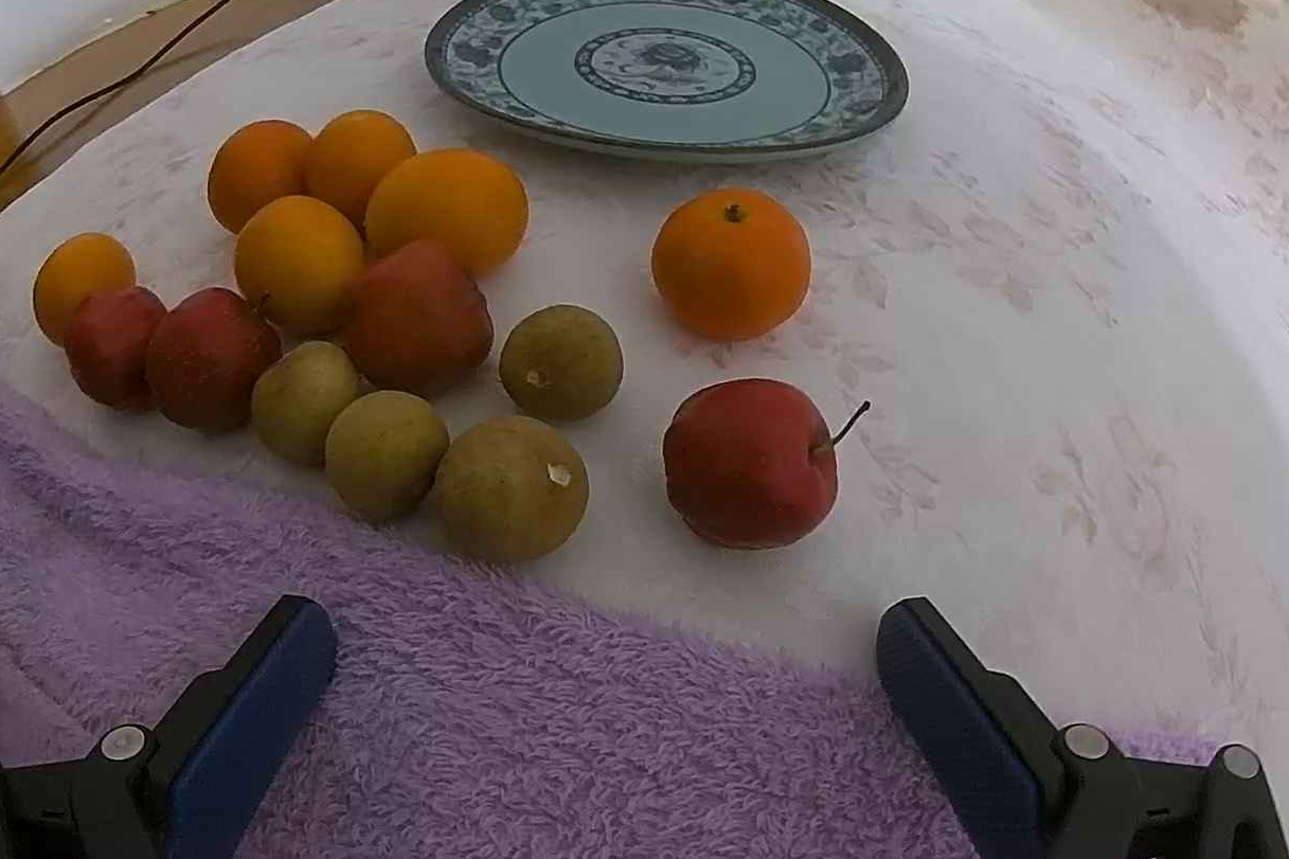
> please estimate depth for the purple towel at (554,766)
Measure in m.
approximately 0.095 m
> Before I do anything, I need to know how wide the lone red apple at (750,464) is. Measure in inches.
approximately 1.2 in
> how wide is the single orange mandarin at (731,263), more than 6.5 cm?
nope
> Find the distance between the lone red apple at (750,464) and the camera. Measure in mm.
approximately 104 mm
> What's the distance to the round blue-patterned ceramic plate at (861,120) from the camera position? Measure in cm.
approximately 18.5 cm
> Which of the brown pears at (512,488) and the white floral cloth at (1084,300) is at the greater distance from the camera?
the white floral cloth
